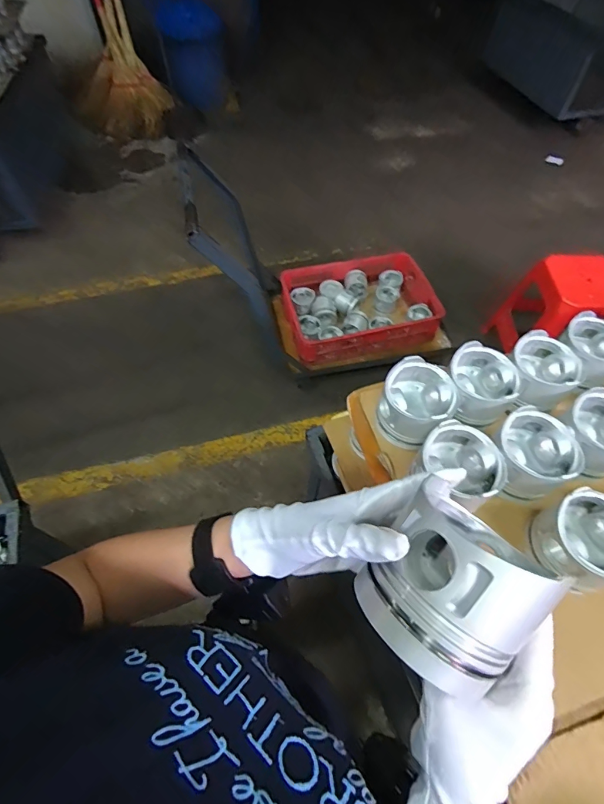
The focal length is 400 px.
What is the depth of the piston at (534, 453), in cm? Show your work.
Edge pixels: (529, 406), (529, 500)
Real span ~ 12.8 cm
Span in pixels = 500 - 406 = 94 px
Depth = focal length * real span / span in pixels = 400 * 12.8 / 94 = 54.5 cm
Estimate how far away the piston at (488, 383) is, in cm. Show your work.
Edge pixels: (476, 341), (476, 427)
Real span ~ 12.9 cm
Span in pixels = 427 - 341 = 86 px
Depth = focal length * real span / span in pixels = 400 * 12.9 / 86 = 60.0 cm
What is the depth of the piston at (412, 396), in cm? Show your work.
Edge pixels: (413, 356), (413, 447)
Real span ~ 13.5 cm
Span in pixels = 447 - 356 = 91 px
Depth = focal length * real span / span in pixels = 400 * 13.5 / 91 = 59.3 cm
